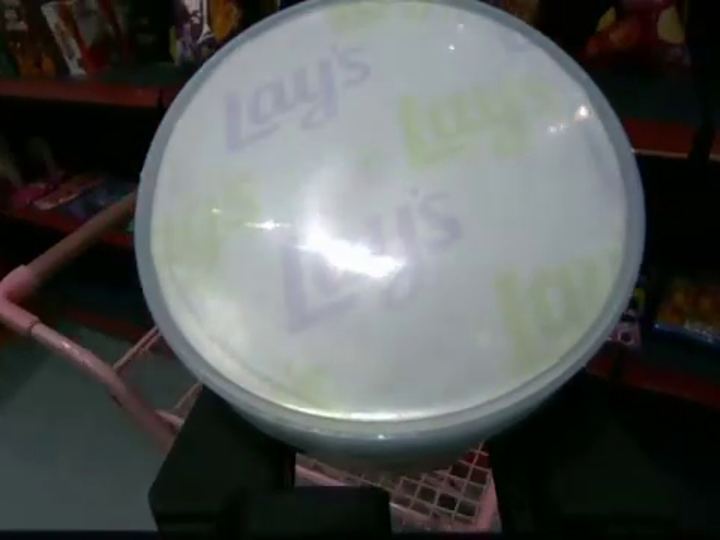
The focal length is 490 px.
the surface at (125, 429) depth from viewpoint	142 cm.
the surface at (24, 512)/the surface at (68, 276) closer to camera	The surface at (24, 512).
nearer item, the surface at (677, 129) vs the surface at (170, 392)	The surface at (677, 129).
